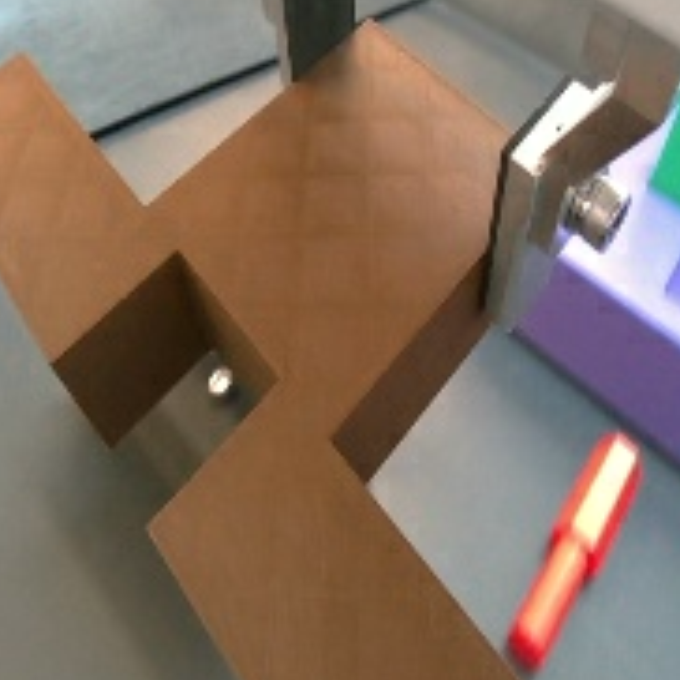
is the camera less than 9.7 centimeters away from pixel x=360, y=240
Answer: No
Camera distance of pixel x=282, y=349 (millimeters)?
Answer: Roughly 122 millimeters
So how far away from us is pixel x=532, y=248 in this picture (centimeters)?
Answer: Roughly 12 centimeters
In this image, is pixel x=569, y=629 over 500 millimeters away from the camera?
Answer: No
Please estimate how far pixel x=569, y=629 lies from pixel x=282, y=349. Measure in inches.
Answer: Roughly 7 inches
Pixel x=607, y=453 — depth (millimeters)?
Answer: Roughly 276 millimeters
